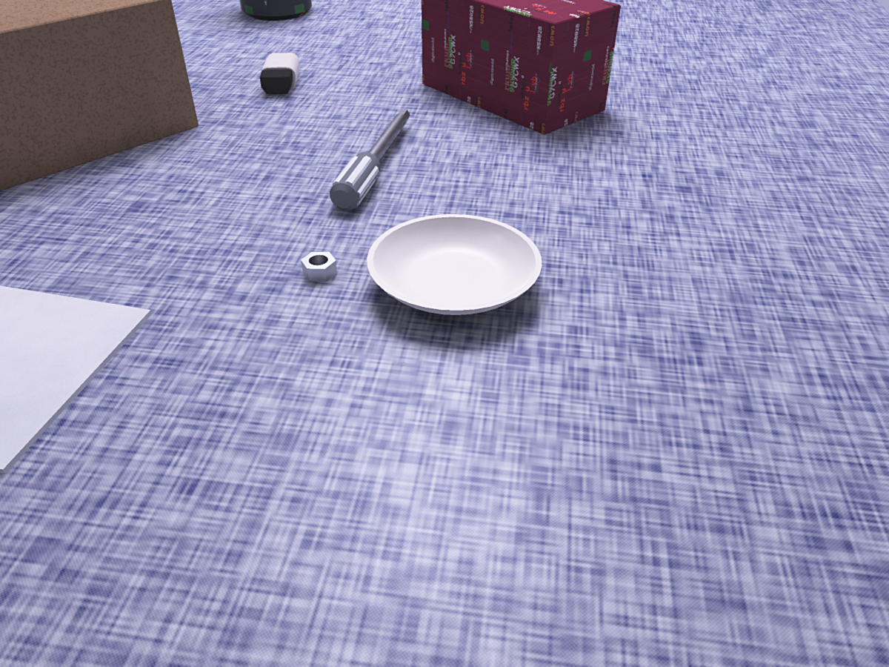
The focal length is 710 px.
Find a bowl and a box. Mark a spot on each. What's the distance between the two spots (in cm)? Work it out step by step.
Bowl: at (454, 263), depth ≈ 38.6 cm
Box: at (521, 56), depth ≈ 51.0 cm
Difference across the image ≈ 16.7 cm
Depth difference = 51.0 − 38.6 = 12.4 cm
Total distance = √(difference across the image² + depth difference²) = √(16.7² + 12.4²) = 20.8 cm
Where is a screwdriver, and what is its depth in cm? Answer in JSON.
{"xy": [364, 167], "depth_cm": 44.4}
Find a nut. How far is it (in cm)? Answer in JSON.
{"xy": [318, 266], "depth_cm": 37.5}
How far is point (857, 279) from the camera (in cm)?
38.3
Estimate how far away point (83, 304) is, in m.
0.36
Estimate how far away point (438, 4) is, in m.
0.55
